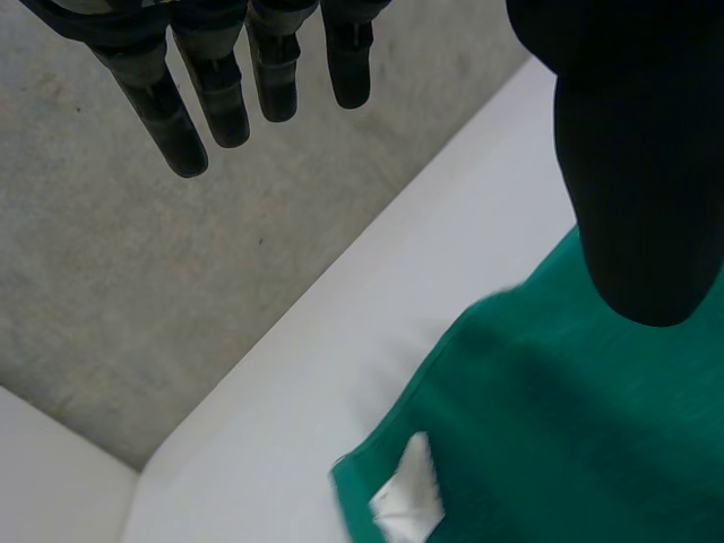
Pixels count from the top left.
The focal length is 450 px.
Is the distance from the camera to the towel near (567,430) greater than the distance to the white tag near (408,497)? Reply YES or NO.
NO
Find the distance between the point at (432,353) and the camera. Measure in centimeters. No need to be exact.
30 cm
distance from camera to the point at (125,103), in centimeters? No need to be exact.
56 cm
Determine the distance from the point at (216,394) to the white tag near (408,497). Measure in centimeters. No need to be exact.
45 cm
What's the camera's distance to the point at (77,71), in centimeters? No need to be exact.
54 cm
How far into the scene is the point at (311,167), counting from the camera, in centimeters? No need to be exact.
65 cm
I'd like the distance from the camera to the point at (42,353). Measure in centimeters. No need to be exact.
58 cm
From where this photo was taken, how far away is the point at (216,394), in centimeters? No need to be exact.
62 cm
